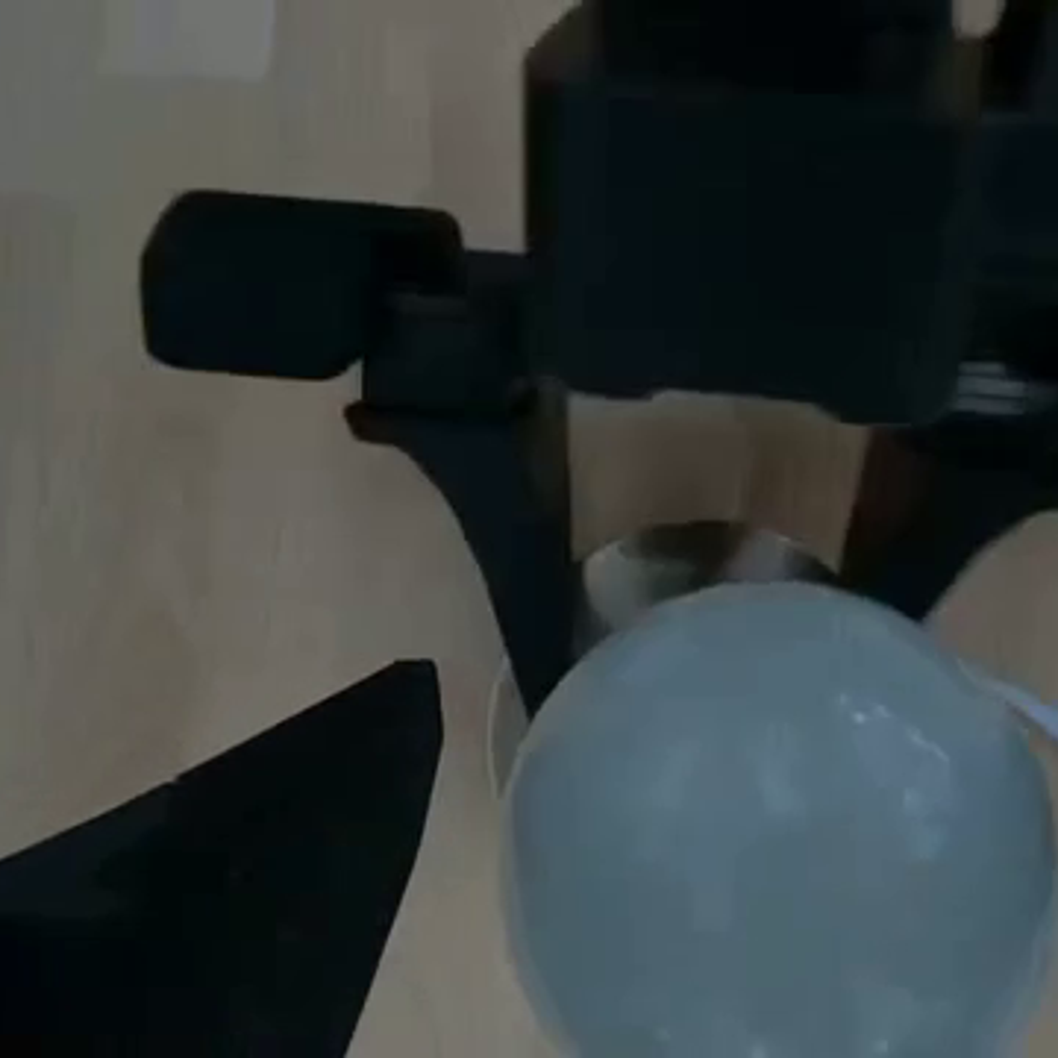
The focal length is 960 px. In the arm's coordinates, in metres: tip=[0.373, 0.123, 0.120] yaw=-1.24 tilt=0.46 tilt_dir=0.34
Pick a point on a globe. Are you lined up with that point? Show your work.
Globe: at (780, 839)
Going straight down, the gripper lands at: (755, 696)
Offset right in the image ≈ 0.000 m
Offset up in the image ≈ -0.013 m
Image right, in the arm's axes = (cos(yaw), sin(yaw)) = (cos(-1.24), sin(-1.24)) = (0.325, -0.946)
Image up, in the arm's axes = (-sin(yaw), cos(yaw)) = (0.946, 0.325)
Move = offset right * image right + offset up * image up = 0.000 * (0.325, -0.946) + (-0.013) * (0.946, 0.325) = (-0.012, -0.004) m
Target = tip + move = (0.373, 0.123) + (-0.012, -0.004) = (0.361, 0.119) m
Distance to move = sqrt((-0.012)^2 + (-0.004)^2) = 0.013 m
Lined up (within 0.02 m)? 0.013 < 0.02, so yes
